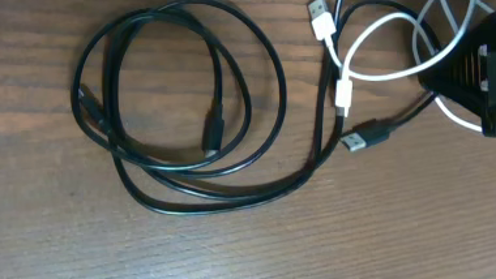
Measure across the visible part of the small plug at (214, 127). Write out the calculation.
Real size ≈ 3.5 cm
Edges: (210, 156), (218, 103)
Size in the image = sqrt((218 - 210)^2 + (156 - 103)^2) = 54 px
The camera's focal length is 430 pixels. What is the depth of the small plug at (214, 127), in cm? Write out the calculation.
Distance from the camera = focal length * real size / size in the image = 430 * 3.5 / 54 = 27.9 cm
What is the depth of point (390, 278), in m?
0.310
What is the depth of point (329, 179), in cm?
29.9
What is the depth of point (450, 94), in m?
0.287
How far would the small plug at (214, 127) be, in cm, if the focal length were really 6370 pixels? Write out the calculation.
Distance from the camera = focal length * real size / size in the image = 6370 * 3.5 / 54 = 412.9 cm
